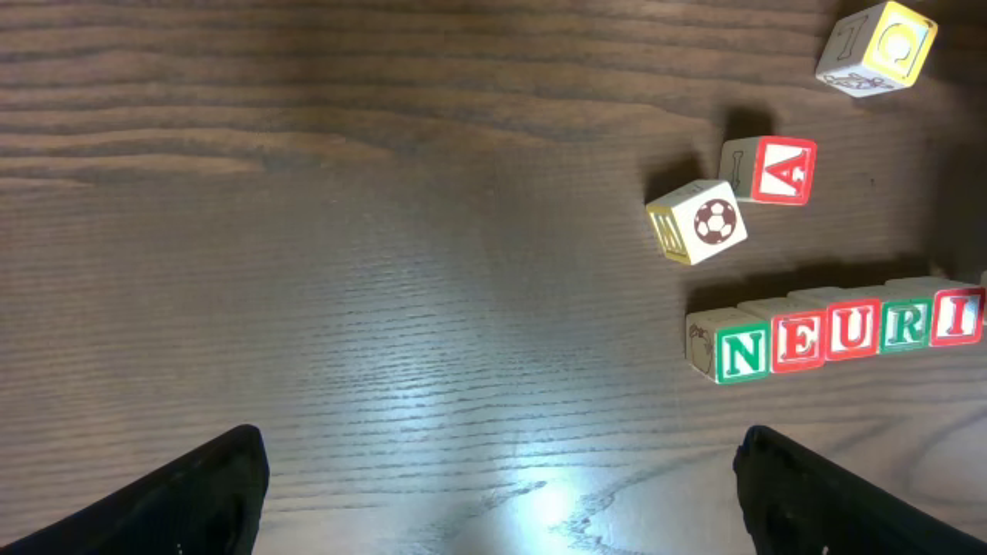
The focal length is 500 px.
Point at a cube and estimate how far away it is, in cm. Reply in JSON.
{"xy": [879, 45], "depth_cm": 22.7}
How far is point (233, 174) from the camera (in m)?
0.23
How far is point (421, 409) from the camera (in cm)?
26.1
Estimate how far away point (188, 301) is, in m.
0.24
